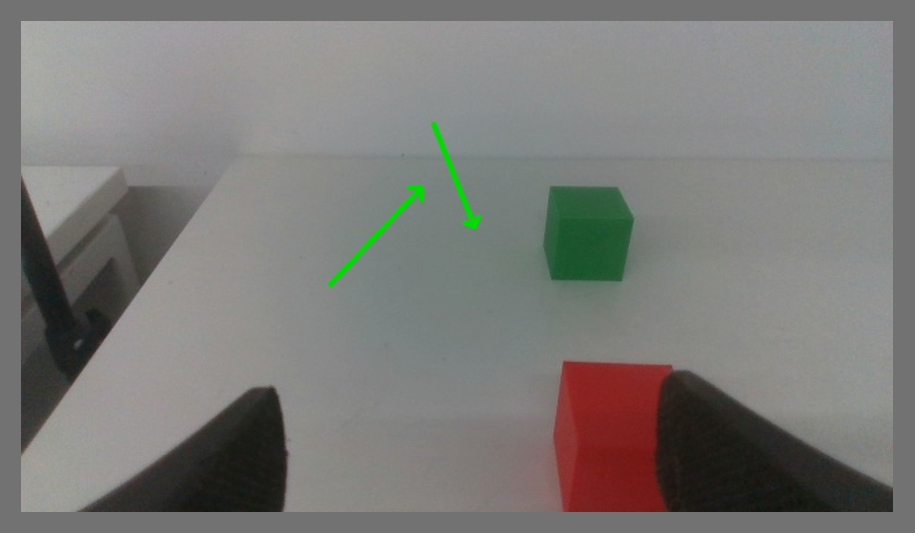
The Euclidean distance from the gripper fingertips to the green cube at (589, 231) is 33.2 centimeters.
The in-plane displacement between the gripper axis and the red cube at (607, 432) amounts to 5.7 centimeters right and 7.8 centimeters down.
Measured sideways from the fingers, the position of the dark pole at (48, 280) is 29.4 centimeters left.
